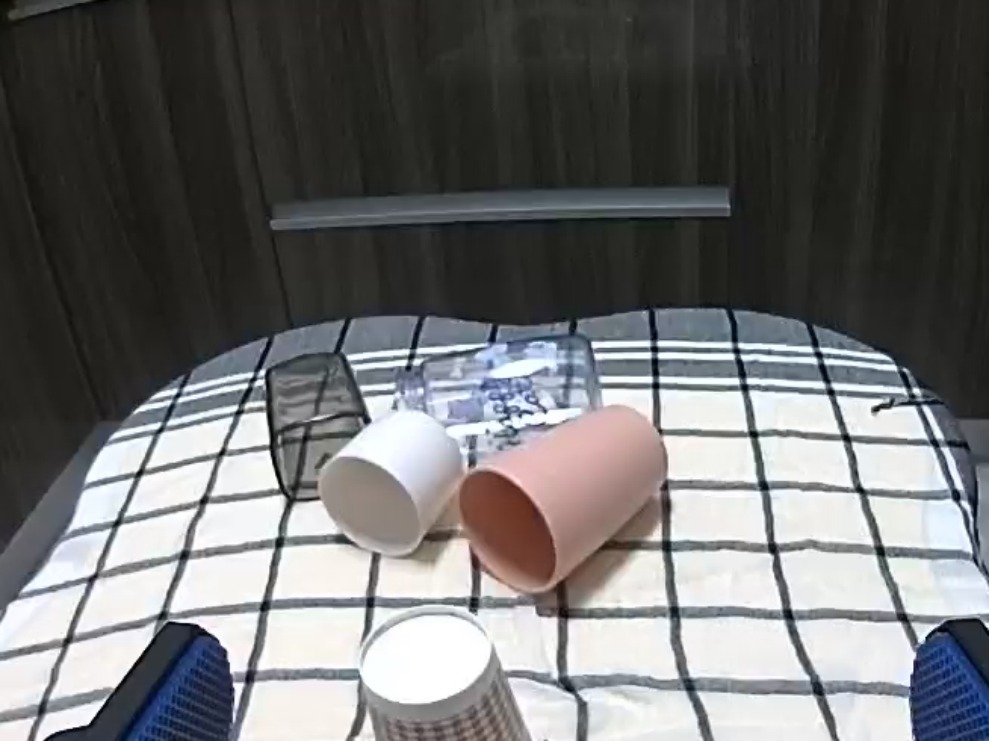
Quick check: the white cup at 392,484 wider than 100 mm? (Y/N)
N
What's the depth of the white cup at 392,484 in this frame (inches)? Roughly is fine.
Approximately 19 in
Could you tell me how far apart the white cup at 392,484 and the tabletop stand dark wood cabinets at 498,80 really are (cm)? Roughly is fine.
Approximately 68 cm
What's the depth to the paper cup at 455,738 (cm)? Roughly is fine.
Approximately 32 cm
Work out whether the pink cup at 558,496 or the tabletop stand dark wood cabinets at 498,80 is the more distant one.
The tabletop stand dark wood cabinets
